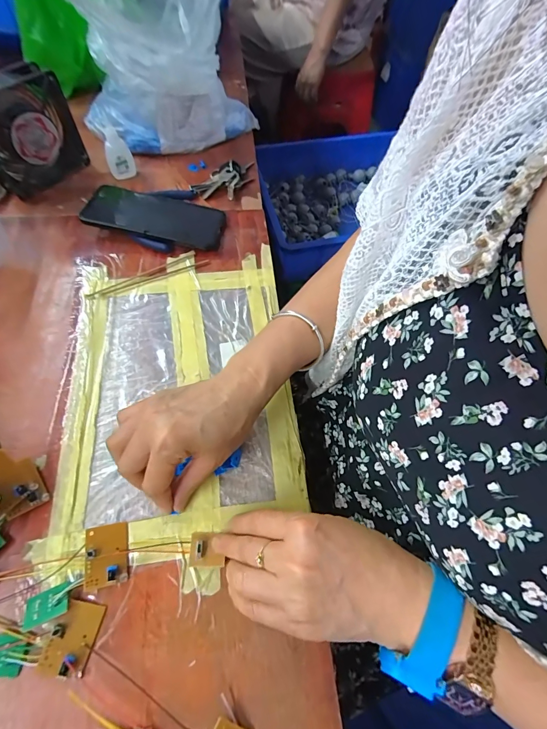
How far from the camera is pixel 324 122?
1.454m

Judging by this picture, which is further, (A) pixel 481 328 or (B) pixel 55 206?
(B) pixel 55 206

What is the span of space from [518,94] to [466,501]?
0.197 metres

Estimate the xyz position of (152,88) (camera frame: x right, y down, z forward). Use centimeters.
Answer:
(-17.2, -39.1, 49.8)

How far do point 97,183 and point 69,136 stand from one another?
0.084 metres

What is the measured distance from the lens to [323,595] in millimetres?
212

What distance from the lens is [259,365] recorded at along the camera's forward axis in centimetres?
28.9

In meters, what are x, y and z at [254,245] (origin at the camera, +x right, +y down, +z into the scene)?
(-0.025, -0.160, 0.473)

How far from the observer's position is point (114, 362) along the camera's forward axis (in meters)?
0.374

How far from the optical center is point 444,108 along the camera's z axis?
0.189m

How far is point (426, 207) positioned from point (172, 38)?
49.4 cm

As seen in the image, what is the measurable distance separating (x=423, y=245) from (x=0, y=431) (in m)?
0.396

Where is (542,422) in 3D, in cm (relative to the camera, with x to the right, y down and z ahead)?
(11.7, 2.5, 15.3)

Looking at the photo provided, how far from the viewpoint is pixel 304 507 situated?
0.990 feet

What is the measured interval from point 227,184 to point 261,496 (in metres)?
0.442

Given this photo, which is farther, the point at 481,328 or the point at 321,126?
the point at 321,126

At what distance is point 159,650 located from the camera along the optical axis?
0.256 meters

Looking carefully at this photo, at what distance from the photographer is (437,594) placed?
21.5cm

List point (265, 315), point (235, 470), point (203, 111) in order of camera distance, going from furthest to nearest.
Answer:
point (203, 111) > point (265, 315) > point (235, 470)

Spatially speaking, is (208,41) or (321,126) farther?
(321,126)

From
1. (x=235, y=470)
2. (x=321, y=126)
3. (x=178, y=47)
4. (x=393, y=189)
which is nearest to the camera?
(x=393, y=189)

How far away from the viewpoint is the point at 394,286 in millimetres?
211

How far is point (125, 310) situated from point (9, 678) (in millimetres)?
329
